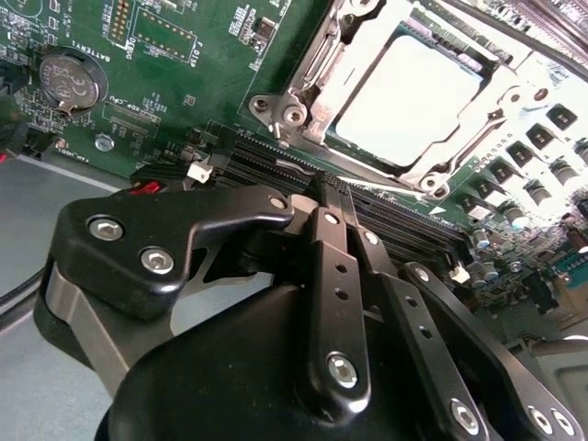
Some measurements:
From where the picture was taken, pixel (332, 53) is about 12.4 centimetres away.
Comparing how far pixel (108, 97) and pixel (546, 192) are from the camera, the nearer is pixel (108, 97).
The estimated depth of pixel (343, 141) from the camera is 14.9 centimetres.
The estimated depth of pixel (408, 175) from the camera is 15.9 centimetres.
Pixel (158, 124) is at a depth of 14.9 centimetres.
Looking through the camera, pixel (245, 148) is about 15.1 centimetres away.
